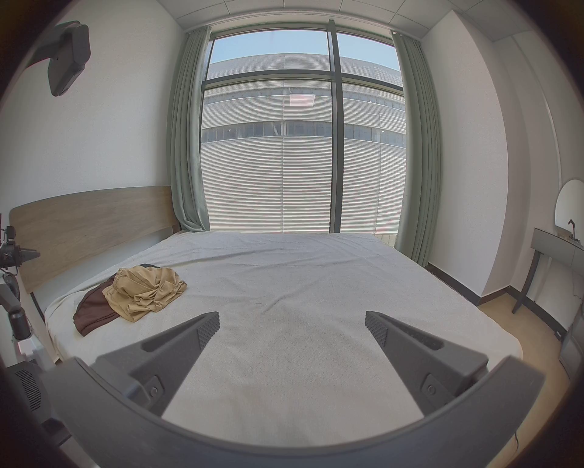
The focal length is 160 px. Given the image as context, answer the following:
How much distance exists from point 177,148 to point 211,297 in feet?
4.77

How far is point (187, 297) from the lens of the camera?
521 millimetres

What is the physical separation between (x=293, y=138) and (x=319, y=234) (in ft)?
3.18

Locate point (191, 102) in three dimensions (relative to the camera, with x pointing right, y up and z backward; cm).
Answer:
(-97.8, 127.0, -107.5)

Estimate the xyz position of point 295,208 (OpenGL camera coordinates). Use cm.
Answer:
(3.4, 26.0, -158.2)

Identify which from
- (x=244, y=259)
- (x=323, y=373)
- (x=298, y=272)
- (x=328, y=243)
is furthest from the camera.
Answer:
(x=328, y=243)

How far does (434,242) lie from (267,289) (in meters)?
1.87

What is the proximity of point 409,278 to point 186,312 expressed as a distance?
0.96 metres

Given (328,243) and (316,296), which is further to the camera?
(328,243)

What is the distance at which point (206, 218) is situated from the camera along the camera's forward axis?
149.6 cm

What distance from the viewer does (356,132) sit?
1.31 metres

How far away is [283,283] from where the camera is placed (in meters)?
0.65

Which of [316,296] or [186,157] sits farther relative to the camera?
[186,157]

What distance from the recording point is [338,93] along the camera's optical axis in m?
1.17

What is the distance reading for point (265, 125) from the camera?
136.3 centimetres

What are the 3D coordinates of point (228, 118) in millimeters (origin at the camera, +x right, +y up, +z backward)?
(-644, 1175, -1316)

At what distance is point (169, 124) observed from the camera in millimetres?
1123

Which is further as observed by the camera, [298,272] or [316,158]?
[316,158]

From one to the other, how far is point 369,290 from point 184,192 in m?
1.65

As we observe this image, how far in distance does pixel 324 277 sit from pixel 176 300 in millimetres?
635

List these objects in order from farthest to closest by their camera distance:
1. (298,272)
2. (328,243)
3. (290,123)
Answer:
1. (290,123)
2. (328,243)
3. (298,272)

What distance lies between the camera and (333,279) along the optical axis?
2.228 feet

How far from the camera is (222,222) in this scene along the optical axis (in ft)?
5.17
